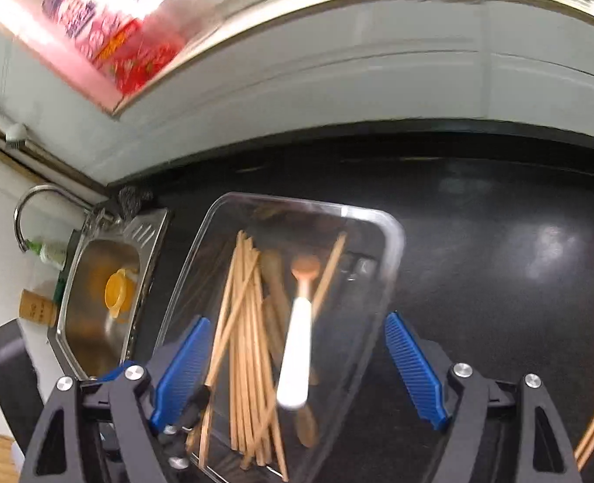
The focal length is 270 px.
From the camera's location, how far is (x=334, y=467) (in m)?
0.167

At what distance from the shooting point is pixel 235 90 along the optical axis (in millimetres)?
247

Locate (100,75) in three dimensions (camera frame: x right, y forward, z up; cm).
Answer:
(-26.8, 23.9, 22.9)

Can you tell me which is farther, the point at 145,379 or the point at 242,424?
the point at 242,424

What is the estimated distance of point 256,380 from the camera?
0.726 feet

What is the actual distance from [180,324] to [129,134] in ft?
1.007

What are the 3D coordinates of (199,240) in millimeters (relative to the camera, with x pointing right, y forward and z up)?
(-105, 276, 1)

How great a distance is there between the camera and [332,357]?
0.211 meters

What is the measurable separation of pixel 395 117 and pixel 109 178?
0.609m

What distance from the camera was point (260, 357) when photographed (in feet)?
0.751

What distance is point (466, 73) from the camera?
0.523 feet

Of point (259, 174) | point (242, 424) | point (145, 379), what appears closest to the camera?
point (145, 379)

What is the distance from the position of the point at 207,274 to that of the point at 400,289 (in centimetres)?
19.9

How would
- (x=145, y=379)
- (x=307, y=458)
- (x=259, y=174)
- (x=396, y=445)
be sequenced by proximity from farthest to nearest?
(x=259, y=174), (x=307, y=458), (x=396, y=445), (x=145, y=379)

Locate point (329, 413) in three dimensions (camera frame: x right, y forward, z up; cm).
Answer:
(2.7, 19.1, -14.3)

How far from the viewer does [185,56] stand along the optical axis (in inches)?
8.47

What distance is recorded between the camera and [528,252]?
0.546 feet

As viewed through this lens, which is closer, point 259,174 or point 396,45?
point 396,45

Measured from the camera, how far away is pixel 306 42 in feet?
0.591

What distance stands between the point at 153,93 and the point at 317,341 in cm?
33.2

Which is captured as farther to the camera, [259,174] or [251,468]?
[259,174]

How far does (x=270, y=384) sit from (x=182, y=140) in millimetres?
335

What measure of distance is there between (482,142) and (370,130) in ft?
0.383
